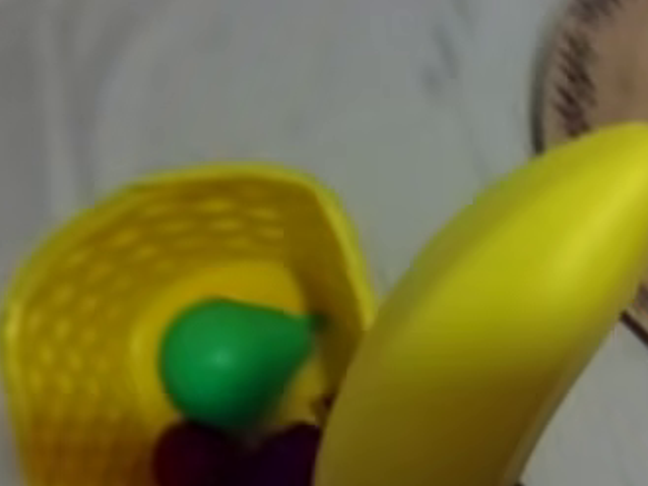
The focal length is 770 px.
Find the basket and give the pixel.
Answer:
[91,404]

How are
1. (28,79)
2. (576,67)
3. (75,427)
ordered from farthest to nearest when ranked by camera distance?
(28,79), (576,67), (75,427)

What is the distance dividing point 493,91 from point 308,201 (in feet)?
0.54

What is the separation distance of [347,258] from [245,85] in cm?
19.7

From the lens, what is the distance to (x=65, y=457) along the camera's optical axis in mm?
356

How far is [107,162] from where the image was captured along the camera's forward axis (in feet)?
1.66

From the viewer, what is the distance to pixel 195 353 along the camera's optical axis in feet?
1.26

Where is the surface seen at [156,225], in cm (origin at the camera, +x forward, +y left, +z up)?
(38.4, 8.6, 0.9)

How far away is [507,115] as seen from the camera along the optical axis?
45.0 centimetres

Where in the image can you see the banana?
(487, 382)

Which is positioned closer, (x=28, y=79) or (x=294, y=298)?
(x=294, y=298)

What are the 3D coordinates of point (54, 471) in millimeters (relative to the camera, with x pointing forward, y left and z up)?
(345, 133, -110)

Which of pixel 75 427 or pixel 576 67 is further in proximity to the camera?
pixel 576 67

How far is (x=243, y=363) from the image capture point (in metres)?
0.39

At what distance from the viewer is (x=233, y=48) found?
0.51 meters

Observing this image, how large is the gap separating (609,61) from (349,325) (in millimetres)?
227

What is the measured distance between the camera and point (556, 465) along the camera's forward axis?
0.40 metres

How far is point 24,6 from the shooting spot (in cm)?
55.4

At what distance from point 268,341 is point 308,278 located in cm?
4.6
